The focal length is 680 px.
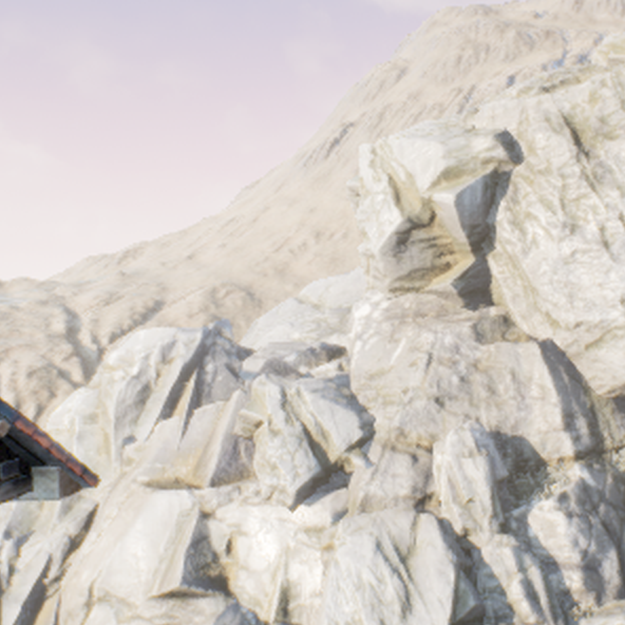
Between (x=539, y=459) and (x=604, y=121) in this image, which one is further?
(x=604, y=121)

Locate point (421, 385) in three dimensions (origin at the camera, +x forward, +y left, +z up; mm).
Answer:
(29344, -4775, -3029)

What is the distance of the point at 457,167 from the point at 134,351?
18865mm

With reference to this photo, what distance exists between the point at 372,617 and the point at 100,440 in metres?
16.2

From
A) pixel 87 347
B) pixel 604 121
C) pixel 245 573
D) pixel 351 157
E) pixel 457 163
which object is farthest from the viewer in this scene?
pixel 351 157

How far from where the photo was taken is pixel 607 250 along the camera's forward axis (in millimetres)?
27195

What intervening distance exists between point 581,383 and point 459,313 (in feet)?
21.6

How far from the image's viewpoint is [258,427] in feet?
98.8

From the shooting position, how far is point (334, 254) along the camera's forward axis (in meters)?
59.8

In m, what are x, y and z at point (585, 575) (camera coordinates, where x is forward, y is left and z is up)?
(23.20, -9.31, -8.77)

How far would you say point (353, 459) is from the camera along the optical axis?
27.7 meters

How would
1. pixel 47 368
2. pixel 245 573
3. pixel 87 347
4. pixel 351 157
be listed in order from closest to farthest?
pixel 245 573, pixel 47 368, pixel 87 347, pixel 351 157

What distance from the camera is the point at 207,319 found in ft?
163

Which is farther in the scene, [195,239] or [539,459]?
[195,239]

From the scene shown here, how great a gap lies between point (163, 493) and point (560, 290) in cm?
1849

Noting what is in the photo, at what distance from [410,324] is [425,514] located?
9658mm

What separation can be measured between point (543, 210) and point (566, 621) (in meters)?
16.2

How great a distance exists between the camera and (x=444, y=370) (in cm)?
2965

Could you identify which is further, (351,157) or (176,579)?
(351,157)

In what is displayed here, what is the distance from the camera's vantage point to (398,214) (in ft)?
110

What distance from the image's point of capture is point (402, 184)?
3436 centimetres

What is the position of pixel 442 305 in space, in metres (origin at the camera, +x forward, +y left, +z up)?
(32.95, -6.47, 0.45)

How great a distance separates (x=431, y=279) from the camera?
3381cm
